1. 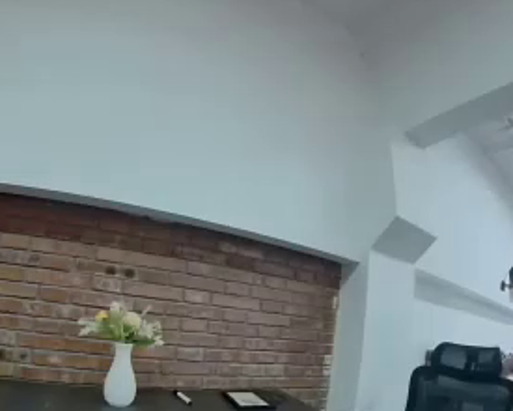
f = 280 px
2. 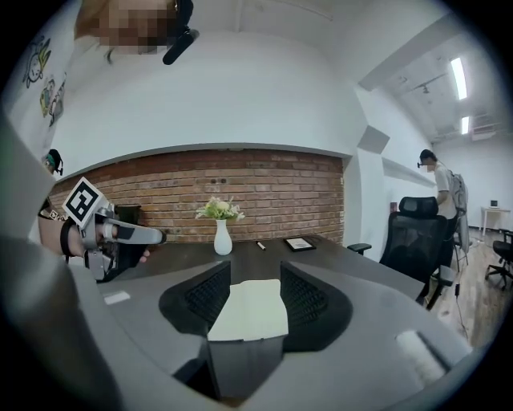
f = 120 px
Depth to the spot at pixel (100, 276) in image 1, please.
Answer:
0.933 metres
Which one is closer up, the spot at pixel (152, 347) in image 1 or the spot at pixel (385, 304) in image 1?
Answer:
the spot at pixel (152, 347) in image 1
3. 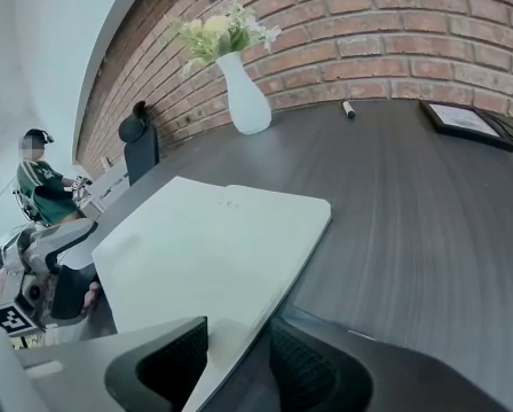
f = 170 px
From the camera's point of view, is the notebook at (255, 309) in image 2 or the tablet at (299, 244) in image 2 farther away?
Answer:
the tablet
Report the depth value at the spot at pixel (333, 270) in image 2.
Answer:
0.433 metres
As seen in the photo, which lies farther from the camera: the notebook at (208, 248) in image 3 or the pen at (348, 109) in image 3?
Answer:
the pen
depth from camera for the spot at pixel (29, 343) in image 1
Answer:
0.725 metres
